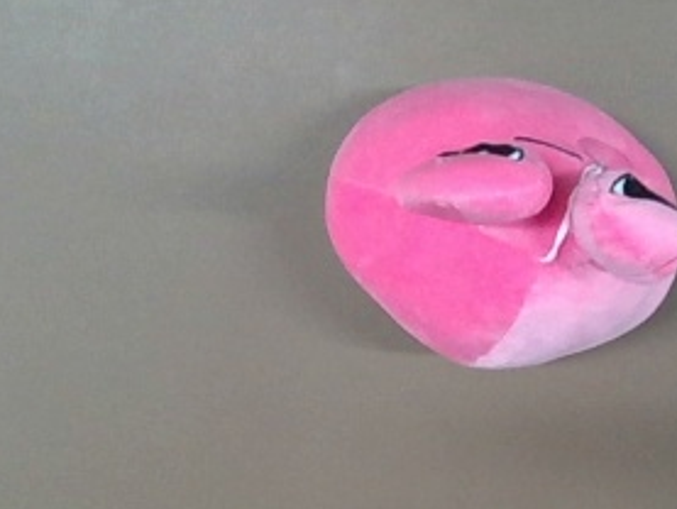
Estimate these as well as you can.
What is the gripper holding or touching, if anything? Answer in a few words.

Nothing that can be seen.

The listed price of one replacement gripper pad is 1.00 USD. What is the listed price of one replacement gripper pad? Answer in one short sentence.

One replacement gripper pad is listed at 1.00 USD.

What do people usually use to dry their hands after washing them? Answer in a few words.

A towel.

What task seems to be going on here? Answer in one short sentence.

The gripper may be about to pick up the soft toy, but the photo doesn't make that certain.

In the actual world, pixel (428,192) is how far from pixel (595,152) in meters?

about 0.095 metres

Could you estimate how far pixel (45,485) is from the camera in meters?

about 0.621 metres

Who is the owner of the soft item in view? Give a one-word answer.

Unknown

How far into the scene is the hot-pink round pink toy seen at (494,221), counting from the camera in meters?

about 0.386 metres

